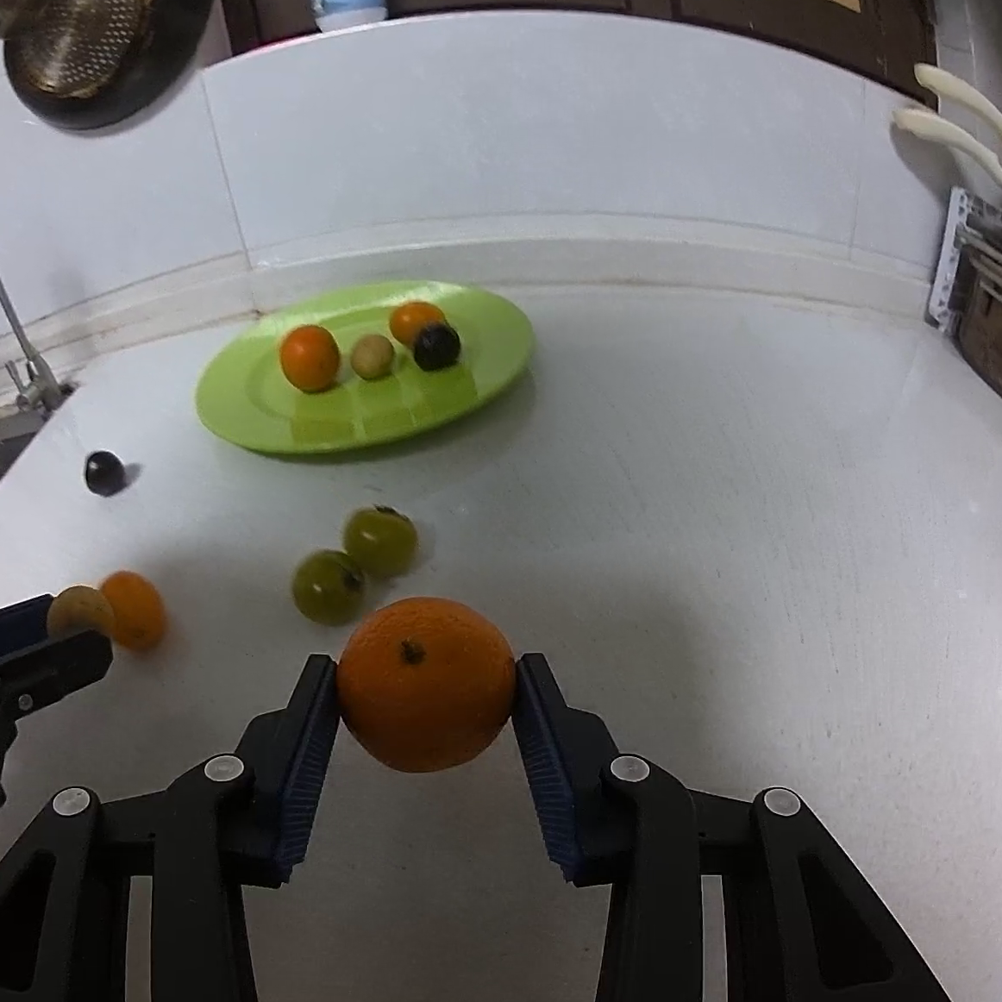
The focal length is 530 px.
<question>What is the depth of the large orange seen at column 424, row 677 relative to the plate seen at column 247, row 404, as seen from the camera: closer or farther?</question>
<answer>closer</answer>
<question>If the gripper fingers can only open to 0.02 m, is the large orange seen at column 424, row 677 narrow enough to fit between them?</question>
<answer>no</answer>
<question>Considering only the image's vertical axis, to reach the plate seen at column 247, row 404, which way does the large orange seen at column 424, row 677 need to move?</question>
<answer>up</answer>
